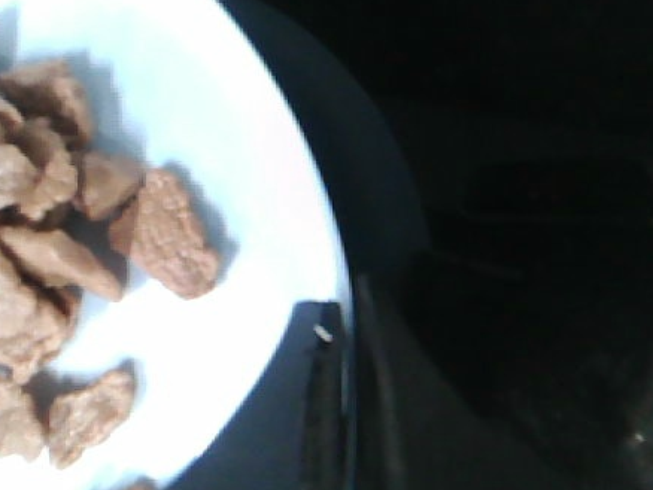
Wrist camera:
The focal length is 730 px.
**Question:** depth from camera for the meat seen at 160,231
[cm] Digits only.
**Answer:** 13.9

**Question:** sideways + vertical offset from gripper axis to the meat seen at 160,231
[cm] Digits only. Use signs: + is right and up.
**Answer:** (-3.6, 0.8)

